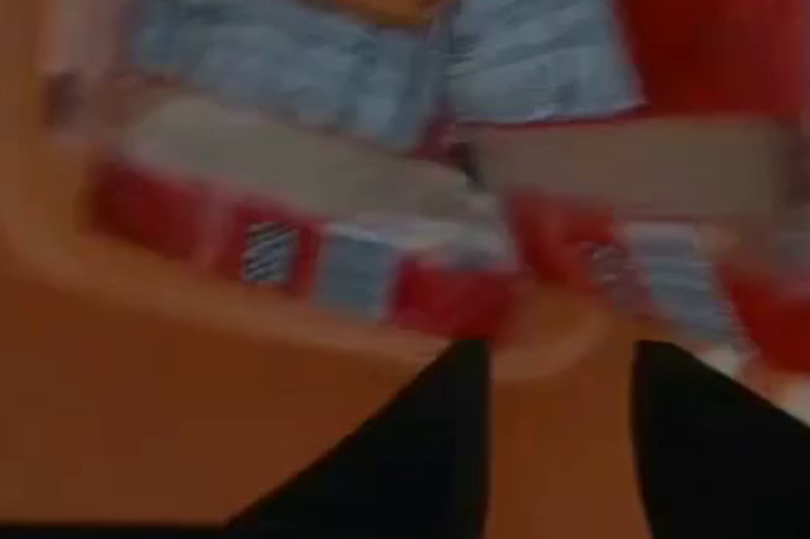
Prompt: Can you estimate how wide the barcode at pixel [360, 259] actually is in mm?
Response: 27 millimetres.

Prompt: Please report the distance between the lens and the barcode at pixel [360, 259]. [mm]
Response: 276 millimetres.

